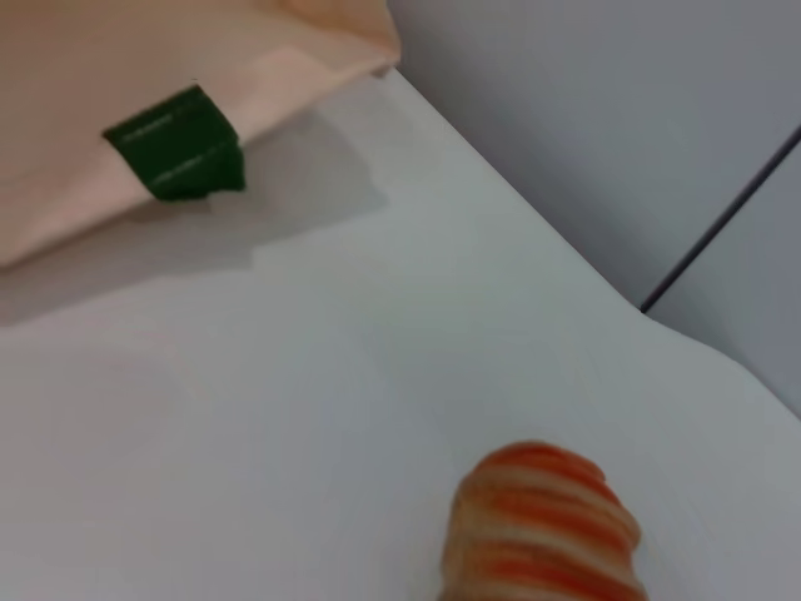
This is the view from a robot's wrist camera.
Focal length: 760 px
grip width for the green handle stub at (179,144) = 3.8 cm
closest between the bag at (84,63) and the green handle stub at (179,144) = the green handle stub
